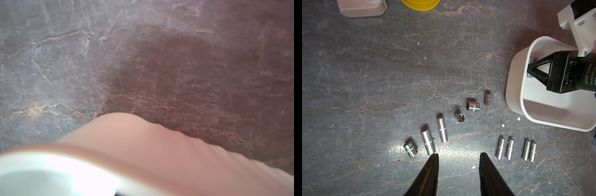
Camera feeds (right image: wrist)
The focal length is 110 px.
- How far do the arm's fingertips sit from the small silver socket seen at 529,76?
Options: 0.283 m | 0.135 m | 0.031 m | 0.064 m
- 0.283 m
